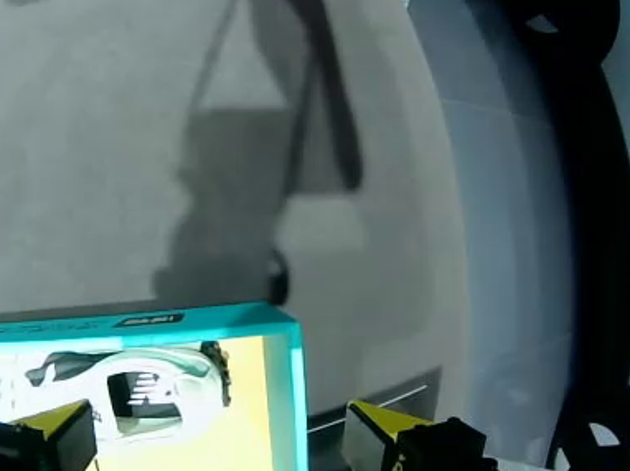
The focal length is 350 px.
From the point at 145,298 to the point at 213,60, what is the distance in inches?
11.20

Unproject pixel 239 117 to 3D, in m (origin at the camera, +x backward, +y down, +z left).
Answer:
(-0.366, -0.132, 0.077)

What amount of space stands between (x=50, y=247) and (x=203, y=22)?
1.076ft

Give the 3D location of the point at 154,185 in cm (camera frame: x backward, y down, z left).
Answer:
(-33.3, -5.6, 16.4)

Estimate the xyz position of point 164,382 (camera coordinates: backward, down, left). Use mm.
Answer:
(-275, 134, 134)

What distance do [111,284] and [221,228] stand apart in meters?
0.130

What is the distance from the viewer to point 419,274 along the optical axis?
16.33 inches

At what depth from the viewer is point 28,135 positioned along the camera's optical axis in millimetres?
293

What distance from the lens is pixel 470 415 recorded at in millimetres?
435

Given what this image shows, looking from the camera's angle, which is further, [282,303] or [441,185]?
[441,185]

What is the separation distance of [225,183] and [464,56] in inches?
17.50

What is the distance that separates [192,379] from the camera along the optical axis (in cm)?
23.4

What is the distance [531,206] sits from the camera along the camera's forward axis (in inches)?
19.62

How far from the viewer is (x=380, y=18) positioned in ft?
1.445

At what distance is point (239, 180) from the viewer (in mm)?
360

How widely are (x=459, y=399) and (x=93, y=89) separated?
61.7cm

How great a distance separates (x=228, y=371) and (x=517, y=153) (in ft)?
1.760

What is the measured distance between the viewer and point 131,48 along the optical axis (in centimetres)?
33.7

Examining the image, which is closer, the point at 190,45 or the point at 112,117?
the point at 112,117

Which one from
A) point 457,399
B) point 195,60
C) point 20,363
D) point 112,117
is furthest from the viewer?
point 457,399

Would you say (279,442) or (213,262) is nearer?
(279,442)

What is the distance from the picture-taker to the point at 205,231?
1.130 ft

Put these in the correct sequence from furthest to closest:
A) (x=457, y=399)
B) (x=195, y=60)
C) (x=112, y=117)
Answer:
(x=457, y=399)
(x=195, y=60)
(x=112, y=117)
